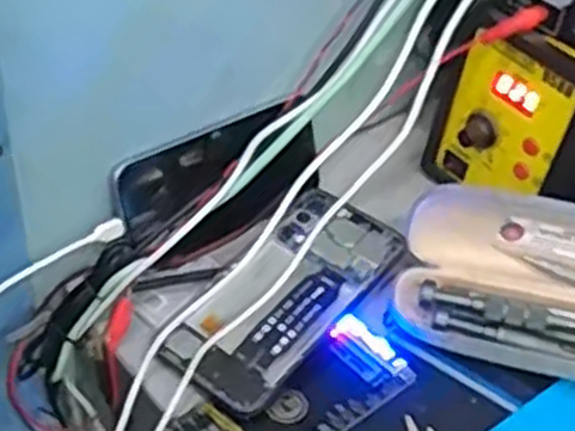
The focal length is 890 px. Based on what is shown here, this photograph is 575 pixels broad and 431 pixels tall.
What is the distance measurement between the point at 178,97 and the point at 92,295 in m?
0.125

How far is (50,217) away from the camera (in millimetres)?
495

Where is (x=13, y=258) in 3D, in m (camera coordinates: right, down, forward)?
(-0.152, 0.024, 0.490)

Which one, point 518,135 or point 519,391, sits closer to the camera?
point 519,391

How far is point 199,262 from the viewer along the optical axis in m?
0.545

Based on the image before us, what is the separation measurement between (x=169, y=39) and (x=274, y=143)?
87 millimetres

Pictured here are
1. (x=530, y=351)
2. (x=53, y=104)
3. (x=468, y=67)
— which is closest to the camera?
(x=53, y=104)

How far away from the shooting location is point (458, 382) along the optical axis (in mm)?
505

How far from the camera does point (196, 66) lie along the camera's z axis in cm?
52.0

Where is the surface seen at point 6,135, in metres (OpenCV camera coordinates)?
(-0.144, -0.041, 0.453)

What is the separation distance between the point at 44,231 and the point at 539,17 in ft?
1.007

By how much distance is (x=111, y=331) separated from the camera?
50.9 centimetres

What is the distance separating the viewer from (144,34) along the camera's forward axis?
1.599 ft

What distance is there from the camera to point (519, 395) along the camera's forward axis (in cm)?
50.8

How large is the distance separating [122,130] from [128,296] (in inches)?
3.74

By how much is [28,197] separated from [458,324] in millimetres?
254

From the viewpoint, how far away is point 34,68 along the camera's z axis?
44.8cm

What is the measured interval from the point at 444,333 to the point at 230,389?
0.130 metres

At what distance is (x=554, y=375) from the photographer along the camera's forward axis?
51.3 cm

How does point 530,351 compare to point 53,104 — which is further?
point 530,351

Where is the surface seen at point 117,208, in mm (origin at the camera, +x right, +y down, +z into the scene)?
(-101, -4, 526)

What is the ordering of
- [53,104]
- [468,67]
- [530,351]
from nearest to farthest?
[53,104] < [530,351] < [468,67]

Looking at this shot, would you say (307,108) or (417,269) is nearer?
(307,108)
